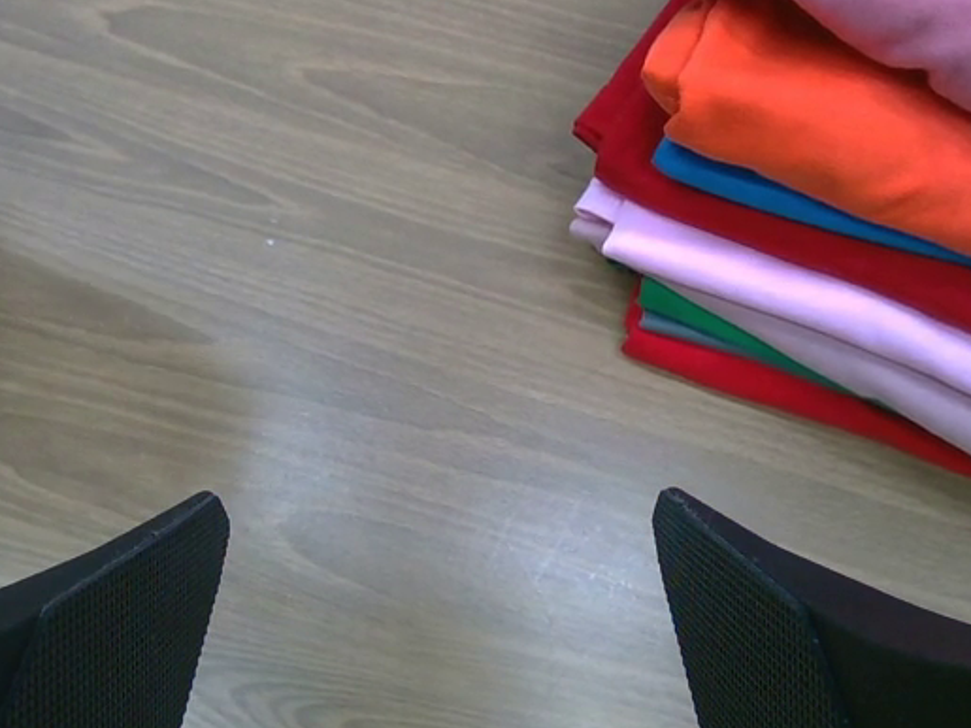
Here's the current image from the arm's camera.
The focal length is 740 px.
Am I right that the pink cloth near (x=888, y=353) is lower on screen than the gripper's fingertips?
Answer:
No
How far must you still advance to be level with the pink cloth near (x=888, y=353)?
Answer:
99 millimeters
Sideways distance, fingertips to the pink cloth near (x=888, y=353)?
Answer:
Right: 156 millimeters
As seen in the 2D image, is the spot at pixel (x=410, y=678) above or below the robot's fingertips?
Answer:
Below
